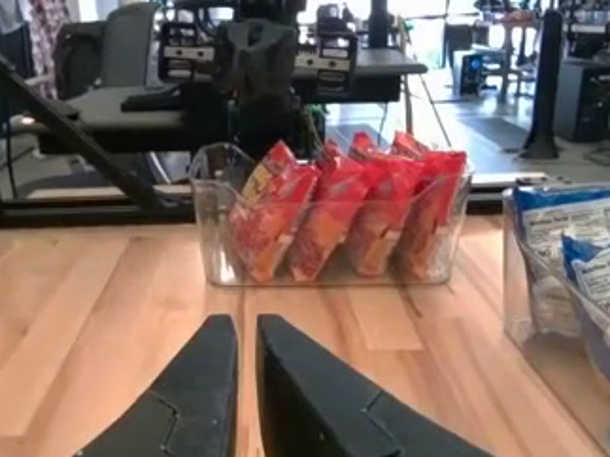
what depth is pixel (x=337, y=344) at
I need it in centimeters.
I'd say 48.7 cm.
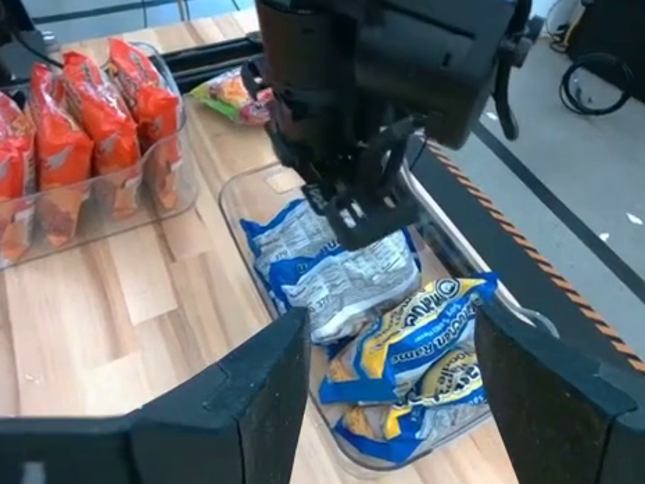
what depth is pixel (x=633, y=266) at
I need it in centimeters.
I'd say 145.5 cm.
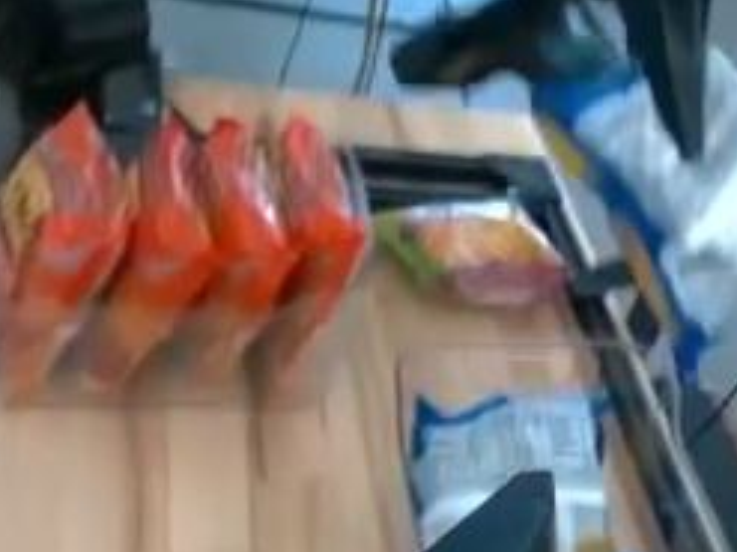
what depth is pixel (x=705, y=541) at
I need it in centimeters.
I'd say 57.0 cm.
